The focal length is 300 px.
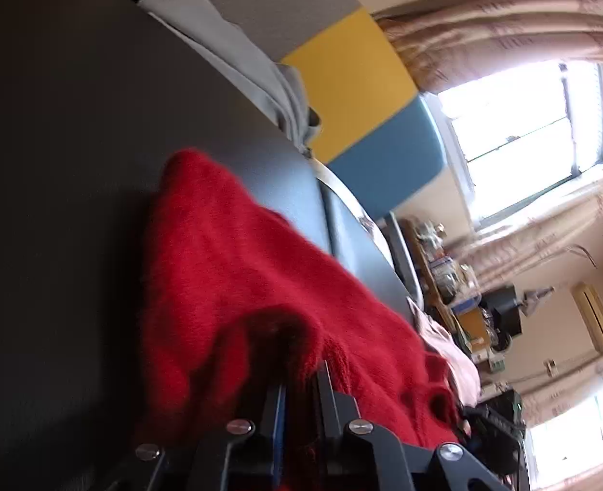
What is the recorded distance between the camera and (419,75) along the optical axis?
94.5 cm

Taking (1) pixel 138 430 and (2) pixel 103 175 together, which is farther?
(2) pixel 103 175

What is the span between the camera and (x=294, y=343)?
113 mm

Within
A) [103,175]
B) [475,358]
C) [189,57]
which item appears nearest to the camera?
[103,175]

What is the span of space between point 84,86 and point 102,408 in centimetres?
21.0

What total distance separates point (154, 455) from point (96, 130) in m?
0.185

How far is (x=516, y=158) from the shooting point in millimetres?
1449

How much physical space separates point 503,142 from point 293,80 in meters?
1.358

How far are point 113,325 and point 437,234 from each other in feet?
5.775

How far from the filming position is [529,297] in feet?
5.484

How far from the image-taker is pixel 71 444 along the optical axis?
0.066m

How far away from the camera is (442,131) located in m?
1.319

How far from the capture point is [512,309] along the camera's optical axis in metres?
2.290

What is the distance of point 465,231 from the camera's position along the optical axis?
177.1 centimetres

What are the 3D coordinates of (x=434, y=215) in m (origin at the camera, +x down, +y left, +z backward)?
(-0.197, -0.787, -1.652)

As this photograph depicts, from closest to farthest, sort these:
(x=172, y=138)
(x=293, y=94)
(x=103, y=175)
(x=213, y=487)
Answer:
(x=213, y=487)
(x=103, y=175)
(x=172, y=138)
(x=293, y=94)

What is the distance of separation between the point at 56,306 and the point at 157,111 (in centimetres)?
18.5

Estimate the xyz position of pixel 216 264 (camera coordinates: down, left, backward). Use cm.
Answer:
(0.9, 4.1, -14.1)

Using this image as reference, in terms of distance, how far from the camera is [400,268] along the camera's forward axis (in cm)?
109.6

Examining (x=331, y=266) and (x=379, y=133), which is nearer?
(x=331, y=266)

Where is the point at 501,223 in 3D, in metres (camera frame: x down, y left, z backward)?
(-0.196, -1.334, -1.675)

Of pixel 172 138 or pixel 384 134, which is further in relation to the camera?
pixel 384 134

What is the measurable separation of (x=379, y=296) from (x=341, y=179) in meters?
0.684
